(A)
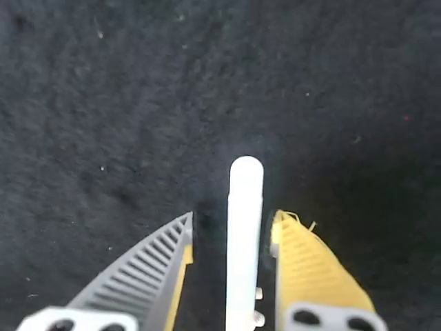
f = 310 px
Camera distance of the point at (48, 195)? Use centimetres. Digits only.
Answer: 14.4
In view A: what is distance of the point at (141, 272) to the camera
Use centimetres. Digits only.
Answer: 9.5
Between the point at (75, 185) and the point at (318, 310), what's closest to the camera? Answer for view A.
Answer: point at (318, 310)
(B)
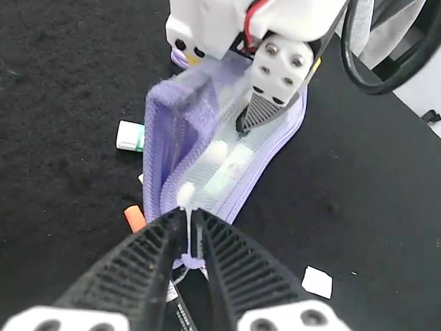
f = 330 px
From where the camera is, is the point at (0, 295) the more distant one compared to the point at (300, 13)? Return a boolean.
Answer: True
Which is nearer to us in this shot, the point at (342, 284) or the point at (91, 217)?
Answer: point at (91, 217)
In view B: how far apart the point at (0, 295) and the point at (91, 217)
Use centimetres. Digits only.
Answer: 6.3
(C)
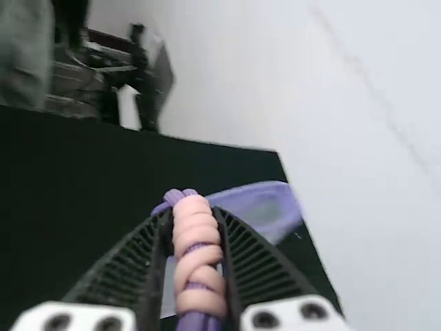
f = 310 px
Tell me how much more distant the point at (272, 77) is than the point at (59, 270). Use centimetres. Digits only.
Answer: 29.9
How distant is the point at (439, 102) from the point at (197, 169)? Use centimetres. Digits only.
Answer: 33.7
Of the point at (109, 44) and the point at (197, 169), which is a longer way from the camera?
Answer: point at (109, 44)
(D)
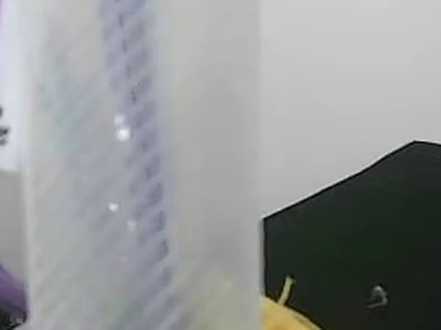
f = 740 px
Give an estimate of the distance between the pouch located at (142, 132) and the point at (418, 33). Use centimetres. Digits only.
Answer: 72.0
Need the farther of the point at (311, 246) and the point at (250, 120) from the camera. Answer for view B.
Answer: point at (311, 246)
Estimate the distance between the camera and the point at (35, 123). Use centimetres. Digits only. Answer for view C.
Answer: 43.9
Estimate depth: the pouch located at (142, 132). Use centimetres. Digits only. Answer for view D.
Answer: 7.4
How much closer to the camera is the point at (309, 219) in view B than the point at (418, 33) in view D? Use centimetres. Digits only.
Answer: 47.4
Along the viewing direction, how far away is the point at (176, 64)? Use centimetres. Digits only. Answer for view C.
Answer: 101.4
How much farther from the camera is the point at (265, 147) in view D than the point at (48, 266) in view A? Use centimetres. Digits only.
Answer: 79.1
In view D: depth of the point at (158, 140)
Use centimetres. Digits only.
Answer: 7.4
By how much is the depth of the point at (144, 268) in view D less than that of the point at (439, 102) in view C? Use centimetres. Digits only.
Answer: 30.5
